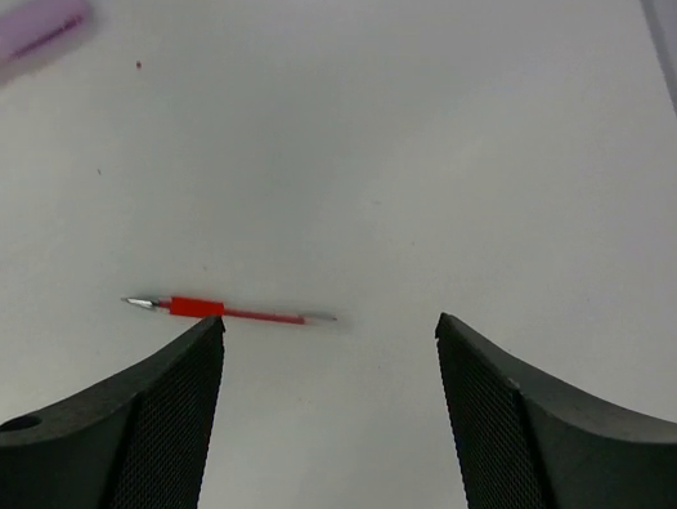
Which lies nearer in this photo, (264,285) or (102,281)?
(102,281)

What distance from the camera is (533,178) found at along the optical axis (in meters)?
0.370

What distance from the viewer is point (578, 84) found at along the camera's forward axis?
14.93 inches

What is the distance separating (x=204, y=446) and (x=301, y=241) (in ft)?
0.619

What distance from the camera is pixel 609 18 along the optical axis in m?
0.386

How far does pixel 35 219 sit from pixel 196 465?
19.3 cm

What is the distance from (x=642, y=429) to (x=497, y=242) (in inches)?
11.82

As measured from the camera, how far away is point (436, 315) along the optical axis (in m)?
0.348

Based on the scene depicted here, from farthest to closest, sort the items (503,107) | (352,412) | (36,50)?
(503,107) → (352,412) → (36,50)

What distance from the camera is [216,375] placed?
142 mm

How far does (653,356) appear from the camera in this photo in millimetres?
436

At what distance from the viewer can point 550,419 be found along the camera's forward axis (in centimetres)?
7.8

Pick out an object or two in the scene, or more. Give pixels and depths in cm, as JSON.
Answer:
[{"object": "red pen", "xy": [196, 307], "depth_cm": 28.4}, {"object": "worktop", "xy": [440, 107], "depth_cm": 33.6}]

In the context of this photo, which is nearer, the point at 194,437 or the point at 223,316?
the point at 194,437

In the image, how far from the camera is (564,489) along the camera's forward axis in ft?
0.223

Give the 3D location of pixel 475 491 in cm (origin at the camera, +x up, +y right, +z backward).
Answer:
(-5.3, 3.1, -11.2)

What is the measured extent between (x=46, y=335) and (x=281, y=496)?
17.0 cm

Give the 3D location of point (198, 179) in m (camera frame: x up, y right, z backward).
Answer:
(0.042, -0.078, -0.282)
